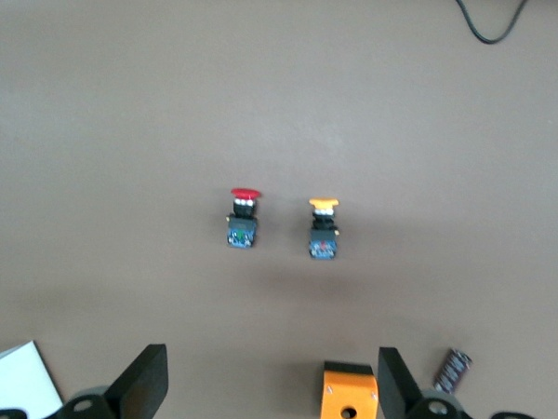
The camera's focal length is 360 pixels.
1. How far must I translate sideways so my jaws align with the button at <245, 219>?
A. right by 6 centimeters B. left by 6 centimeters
B
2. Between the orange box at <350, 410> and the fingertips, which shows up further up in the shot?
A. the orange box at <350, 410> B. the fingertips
B
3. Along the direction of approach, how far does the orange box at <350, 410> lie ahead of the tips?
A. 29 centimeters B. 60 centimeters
A
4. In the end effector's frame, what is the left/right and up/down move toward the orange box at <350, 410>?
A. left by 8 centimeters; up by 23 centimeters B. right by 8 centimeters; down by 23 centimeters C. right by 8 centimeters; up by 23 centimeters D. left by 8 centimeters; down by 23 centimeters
B
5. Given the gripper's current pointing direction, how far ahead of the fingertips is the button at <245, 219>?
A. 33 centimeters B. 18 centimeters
A
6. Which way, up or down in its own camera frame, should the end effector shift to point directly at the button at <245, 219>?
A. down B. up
B
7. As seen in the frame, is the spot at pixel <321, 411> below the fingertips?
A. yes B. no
A
